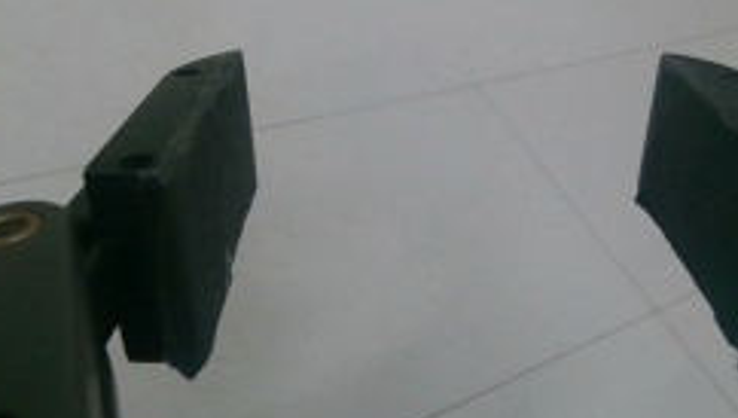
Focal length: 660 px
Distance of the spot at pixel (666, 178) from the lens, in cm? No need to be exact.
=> From where the picture was taken, the spot at pixel (666, 178) is about 10 centimetres away.
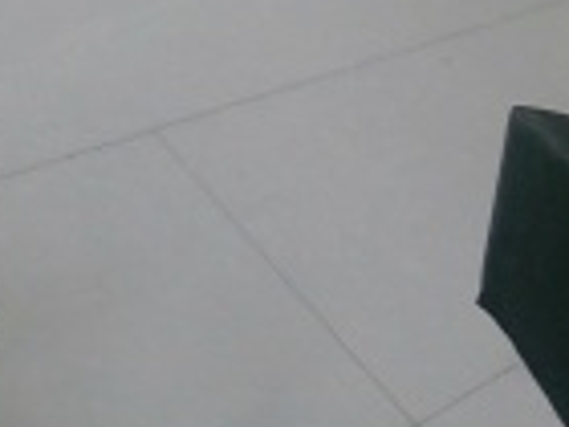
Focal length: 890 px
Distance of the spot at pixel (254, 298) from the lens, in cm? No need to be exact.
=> From where the picture was taken, the spot at pixel (254, 298) is about 18 centimetres away.
